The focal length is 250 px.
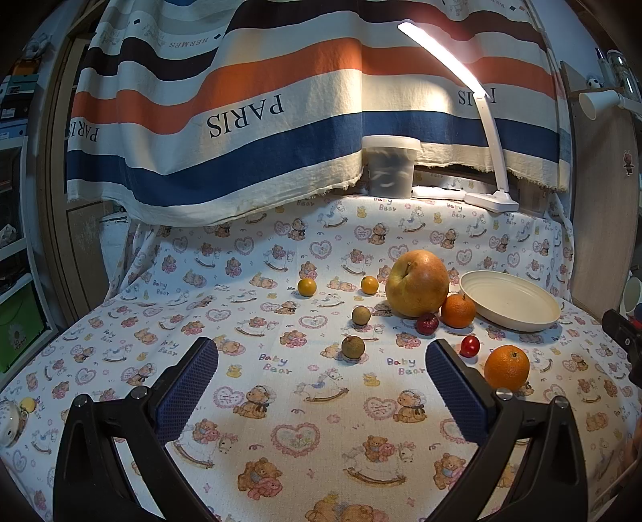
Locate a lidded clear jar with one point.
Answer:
[392, 166]

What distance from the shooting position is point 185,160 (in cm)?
31.1

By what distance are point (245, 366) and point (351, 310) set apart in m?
0.16

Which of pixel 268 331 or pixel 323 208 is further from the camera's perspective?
pixel 323 208

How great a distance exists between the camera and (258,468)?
12.3 centimetres

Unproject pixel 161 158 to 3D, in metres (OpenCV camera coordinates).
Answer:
(-0.257, -0.180, 0.312)

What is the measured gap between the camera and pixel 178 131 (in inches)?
11.79

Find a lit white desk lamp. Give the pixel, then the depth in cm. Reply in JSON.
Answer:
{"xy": [492, 199], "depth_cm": 35.7}

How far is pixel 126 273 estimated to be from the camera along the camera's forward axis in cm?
38.9

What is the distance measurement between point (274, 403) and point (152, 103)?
501 millimetres

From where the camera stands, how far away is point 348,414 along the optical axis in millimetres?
175

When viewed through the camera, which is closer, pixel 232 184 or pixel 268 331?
pixel 268 331

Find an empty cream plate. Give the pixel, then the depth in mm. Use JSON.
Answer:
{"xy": [509, 307], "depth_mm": 307}

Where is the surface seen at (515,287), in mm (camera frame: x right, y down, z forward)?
(374, 37, 362)

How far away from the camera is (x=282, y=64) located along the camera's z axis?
28.3 cm

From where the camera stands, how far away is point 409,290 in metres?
0.27

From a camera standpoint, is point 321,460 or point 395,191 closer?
point 321,460

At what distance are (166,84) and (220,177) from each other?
23.1 cm

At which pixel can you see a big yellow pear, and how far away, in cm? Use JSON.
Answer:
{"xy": [417, 283], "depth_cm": 26.9}

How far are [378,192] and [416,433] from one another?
14.16 inches

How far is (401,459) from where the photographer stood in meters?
0.13
